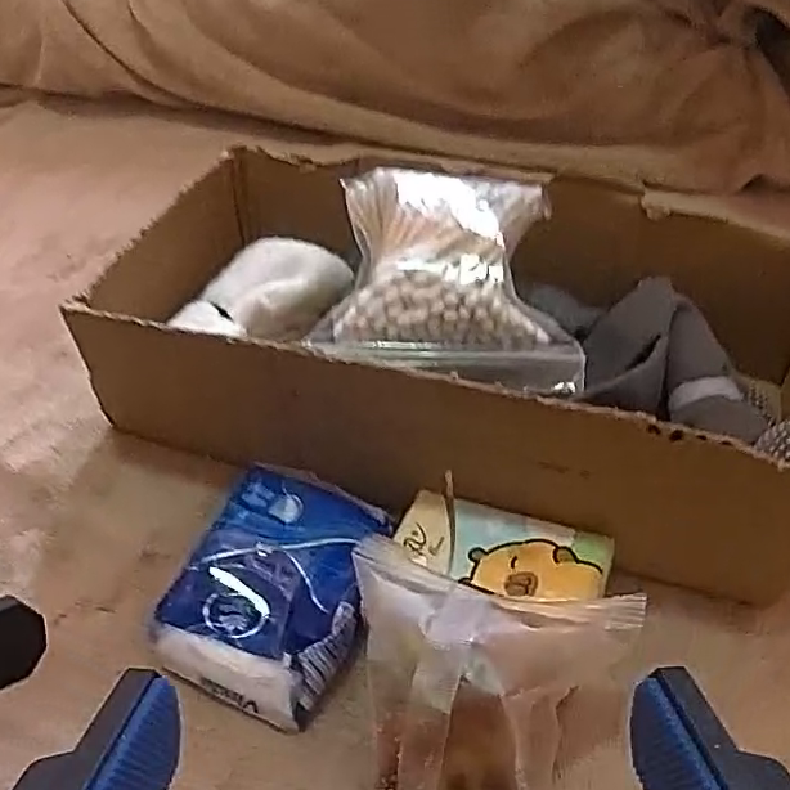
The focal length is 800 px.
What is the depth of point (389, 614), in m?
0.182
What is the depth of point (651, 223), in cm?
28.1
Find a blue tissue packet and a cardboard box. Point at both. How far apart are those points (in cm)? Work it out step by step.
Blue tissue packet: at (256, 622), depth ≈ 23.3 cm
Cardboard box: at (699, 511), depth ≈ 21.3 cm
Difference across the image ≈ 13.2 cm
Depth difference = 23.3 - 21.3 = 2.0 cm
Straight-line distance = √(difference across the image² + depth difference²) = √(13.2² + 2.0²) = 13.4 cm
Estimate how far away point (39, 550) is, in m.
0.271
